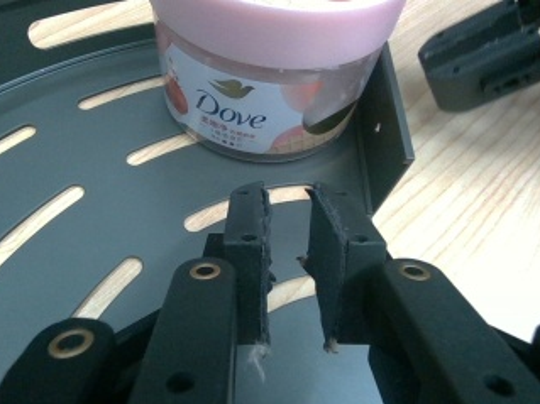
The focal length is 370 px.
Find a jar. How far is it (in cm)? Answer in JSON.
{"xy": [268, 63], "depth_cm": 11.5}
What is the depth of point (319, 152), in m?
0.17
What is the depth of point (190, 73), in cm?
13.2
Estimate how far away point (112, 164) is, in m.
0.15
